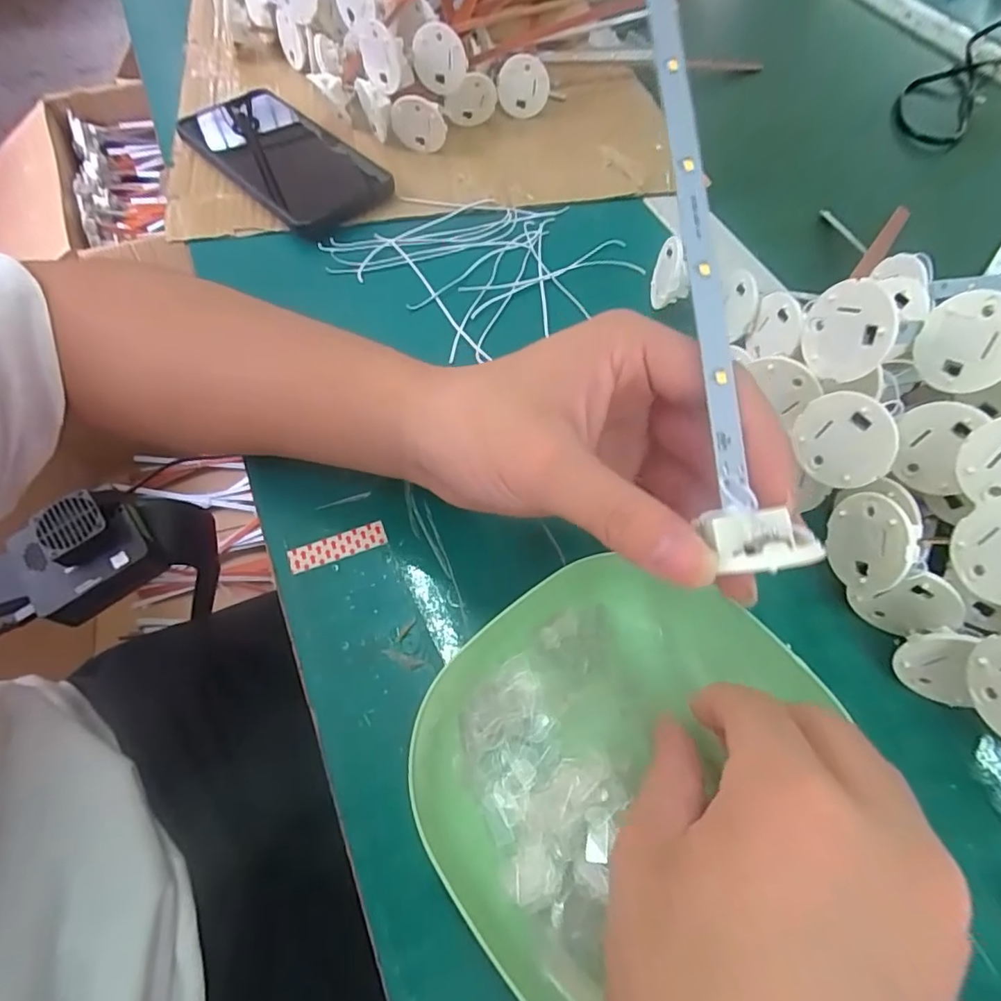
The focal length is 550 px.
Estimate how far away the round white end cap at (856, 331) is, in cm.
22.1
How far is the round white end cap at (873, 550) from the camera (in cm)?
21.8
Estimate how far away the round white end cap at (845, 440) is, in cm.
22.4
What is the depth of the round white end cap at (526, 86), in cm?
41.4
